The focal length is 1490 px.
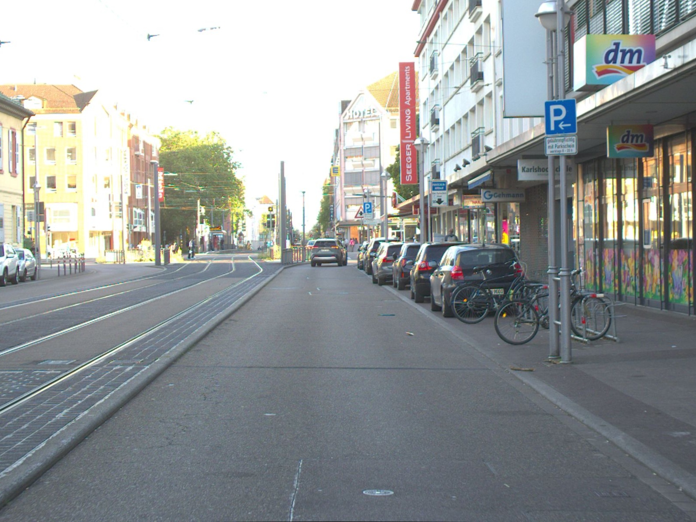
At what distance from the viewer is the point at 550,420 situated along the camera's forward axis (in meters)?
13.2

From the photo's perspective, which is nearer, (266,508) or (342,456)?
(266,508)

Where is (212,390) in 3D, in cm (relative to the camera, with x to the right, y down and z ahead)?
(-141, 133, 1545)

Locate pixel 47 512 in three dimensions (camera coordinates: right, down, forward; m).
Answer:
(-1.71, 1.42, 8.47)

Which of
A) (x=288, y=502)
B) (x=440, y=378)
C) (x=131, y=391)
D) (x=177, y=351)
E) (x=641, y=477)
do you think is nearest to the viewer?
(x=288, y=502)

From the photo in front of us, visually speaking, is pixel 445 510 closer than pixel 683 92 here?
Yes

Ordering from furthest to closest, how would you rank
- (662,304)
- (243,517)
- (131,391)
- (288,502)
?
1. (662,304)
2. (131,391)
3. (288,502)
4. (243,517)

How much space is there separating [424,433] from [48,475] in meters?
3.77

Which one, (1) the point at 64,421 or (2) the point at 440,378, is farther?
(2) the point at 440,378

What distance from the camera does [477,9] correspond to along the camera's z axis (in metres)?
65.5

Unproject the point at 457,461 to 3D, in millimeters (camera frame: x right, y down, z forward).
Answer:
(780, 1421, 10659)

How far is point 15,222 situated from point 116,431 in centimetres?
6760

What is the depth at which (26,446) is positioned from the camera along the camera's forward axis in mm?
10710

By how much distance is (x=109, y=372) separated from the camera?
16.8m

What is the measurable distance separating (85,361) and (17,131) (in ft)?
204

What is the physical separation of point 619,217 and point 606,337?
11.8m

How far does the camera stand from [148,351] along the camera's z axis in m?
19.7

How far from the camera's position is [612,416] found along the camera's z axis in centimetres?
1327

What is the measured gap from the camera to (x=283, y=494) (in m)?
9.22

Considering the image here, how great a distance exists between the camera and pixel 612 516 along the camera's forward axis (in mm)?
8707

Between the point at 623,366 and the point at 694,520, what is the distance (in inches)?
363

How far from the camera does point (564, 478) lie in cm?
1009

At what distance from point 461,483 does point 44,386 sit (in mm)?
6809
